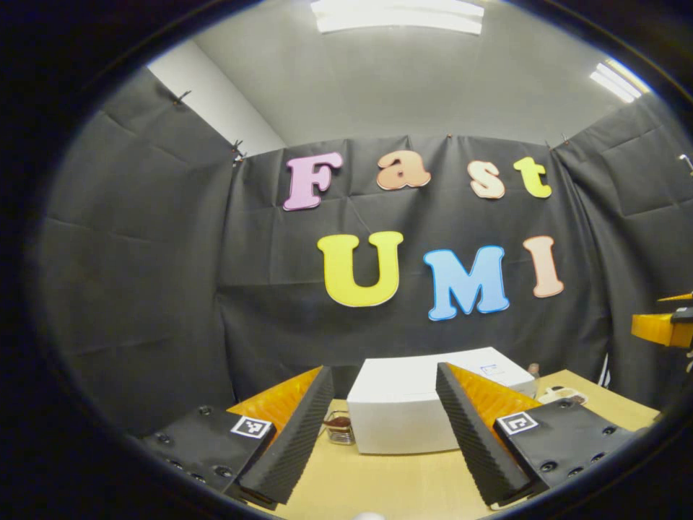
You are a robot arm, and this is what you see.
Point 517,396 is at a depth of 7 cm.
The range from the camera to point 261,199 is 105 cm.
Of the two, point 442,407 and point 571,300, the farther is point 571,300.
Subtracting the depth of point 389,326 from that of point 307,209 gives 16 cm.
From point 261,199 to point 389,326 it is 88 cm.
